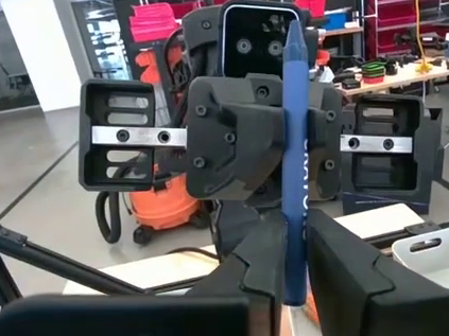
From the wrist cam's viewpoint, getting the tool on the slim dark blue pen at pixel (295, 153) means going up.
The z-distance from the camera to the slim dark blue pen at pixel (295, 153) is 10.1 centimetres.
